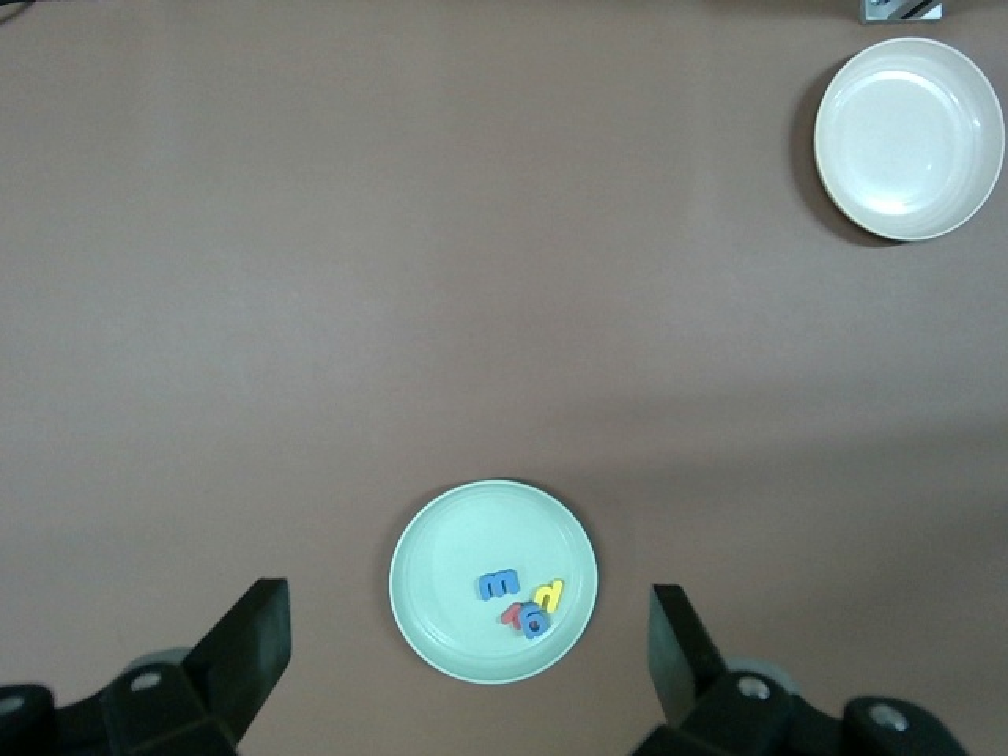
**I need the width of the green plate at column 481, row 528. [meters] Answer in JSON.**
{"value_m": 0.20}

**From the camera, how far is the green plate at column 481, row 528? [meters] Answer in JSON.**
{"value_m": 0.60}

